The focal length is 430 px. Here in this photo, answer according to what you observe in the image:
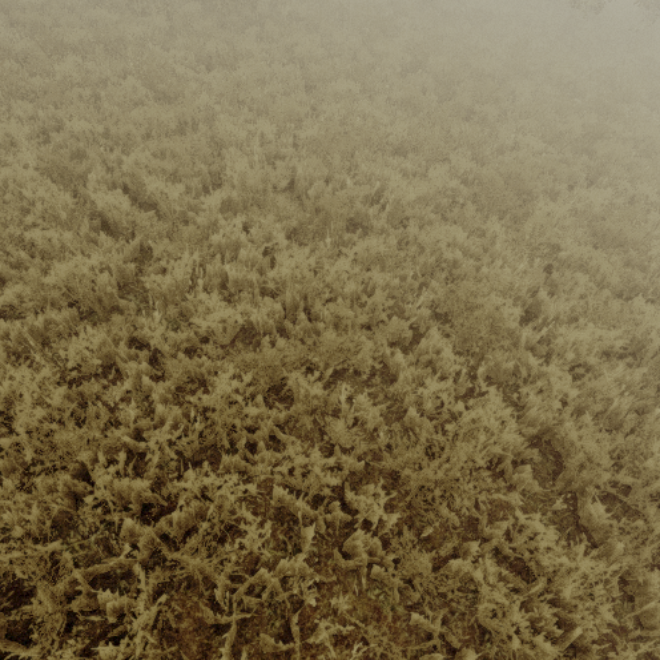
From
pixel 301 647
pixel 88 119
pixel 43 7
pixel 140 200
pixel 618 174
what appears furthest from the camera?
pixel 43 7

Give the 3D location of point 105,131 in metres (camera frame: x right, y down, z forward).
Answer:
(-3.85, -3.38, 7.47)

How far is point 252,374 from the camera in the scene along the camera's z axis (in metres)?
4.13

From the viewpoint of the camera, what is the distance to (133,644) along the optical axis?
9.42 ft

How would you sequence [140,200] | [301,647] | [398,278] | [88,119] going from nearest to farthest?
[301,647] → [398,278] → [140,200] → [88,119]

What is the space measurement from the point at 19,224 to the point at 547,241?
7.03 m

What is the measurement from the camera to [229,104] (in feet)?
27.6

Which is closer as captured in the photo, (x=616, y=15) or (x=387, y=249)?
(x=387, y=249)

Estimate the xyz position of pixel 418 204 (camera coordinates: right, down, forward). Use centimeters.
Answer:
(137, -193, 676)

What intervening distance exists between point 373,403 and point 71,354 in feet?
9.87

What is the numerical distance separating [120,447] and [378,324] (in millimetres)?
3133

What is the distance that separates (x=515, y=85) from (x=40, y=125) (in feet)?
33.7

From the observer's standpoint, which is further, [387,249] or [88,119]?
[88,119]

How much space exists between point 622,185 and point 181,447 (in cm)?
857

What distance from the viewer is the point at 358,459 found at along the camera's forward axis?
4.04m

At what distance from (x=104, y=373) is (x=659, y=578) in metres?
5.34

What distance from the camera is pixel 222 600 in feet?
10.1

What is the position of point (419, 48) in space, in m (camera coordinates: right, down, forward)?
(2.18, -6.82, 10.88)

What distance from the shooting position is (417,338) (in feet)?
17.1

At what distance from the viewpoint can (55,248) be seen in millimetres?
5105

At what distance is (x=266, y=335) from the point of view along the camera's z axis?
4.60 meters

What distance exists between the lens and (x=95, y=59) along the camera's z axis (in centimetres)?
885

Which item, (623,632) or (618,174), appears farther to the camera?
(618,174)
